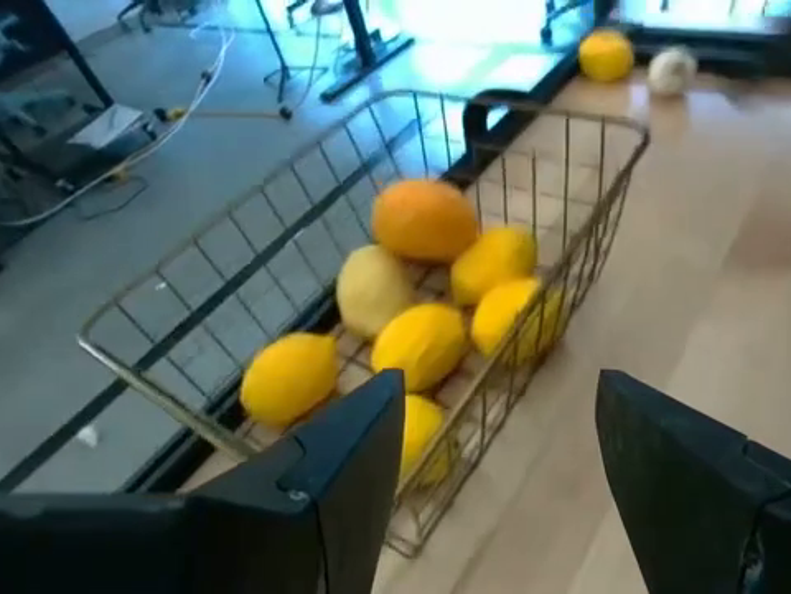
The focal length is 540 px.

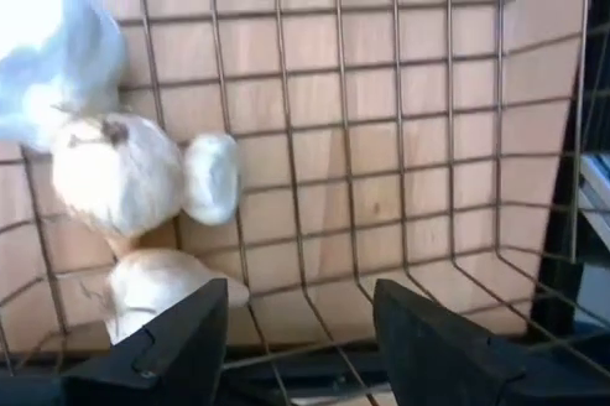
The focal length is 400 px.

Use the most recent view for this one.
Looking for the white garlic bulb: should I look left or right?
Left

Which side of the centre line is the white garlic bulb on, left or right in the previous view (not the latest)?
Right

